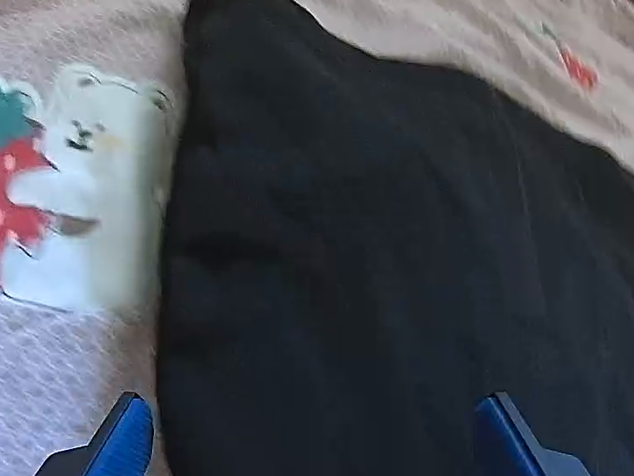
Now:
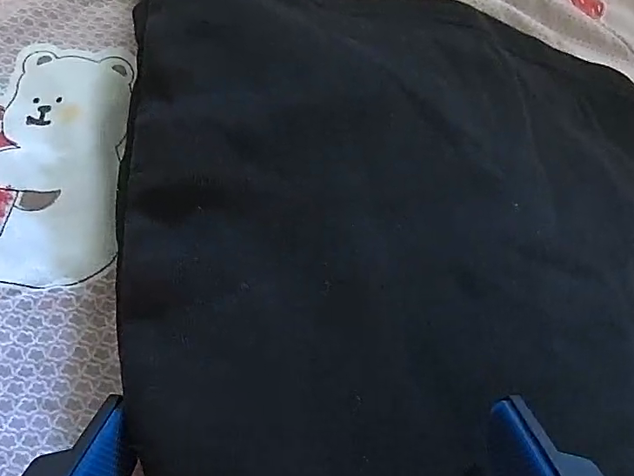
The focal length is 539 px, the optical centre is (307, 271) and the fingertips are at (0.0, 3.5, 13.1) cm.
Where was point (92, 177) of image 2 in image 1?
[131, 210]
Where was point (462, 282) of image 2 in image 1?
[458, 343]
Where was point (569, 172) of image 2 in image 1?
[556, 251]
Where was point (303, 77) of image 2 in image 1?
[331, 135]
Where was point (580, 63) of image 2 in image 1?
[572, 139]
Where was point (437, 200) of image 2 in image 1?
[445, 273]
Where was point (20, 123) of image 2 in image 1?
[60, 144]
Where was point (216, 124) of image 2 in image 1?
[254, 174]
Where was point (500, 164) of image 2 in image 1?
[498, 236]
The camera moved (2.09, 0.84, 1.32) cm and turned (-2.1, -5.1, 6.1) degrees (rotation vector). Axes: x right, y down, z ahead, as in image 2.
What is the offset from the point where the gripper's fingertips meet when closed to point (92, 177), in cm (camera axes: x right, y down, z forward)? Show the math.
Match in image 1: (131, 210)
Lens distortion: too large to triangulate
Estimated depth ≈ 14.7 cm
Right of the camera ≈ -6.3 cm
Down from the camera ≈ -2.8 cm
Offset = (right, down, depth) - fingertips = (-6.3, -2.8, 14.7) - (0.0, 3.5, 13.1) = (-6.3, -6.3, 1.6) cm
Would closing now pinch that exact spot? no
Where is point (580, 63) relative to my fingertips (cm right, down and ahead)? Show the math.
Match in image 1: (572, 139)
Lens distortion: too large to triangulate
Estimated depth ≈ 22.8 cm
Right of the camera ≈ 13.5 cm
Down from the camera ≈ -10.3 cm
Offset = (right, down, depth) - fingertips = (13.5, -10.3, 22.8) - (0.0, 3.5, 13.1) = (13.5, -13.8, 9.7) cm
Would closing now pinch that exact spot? no
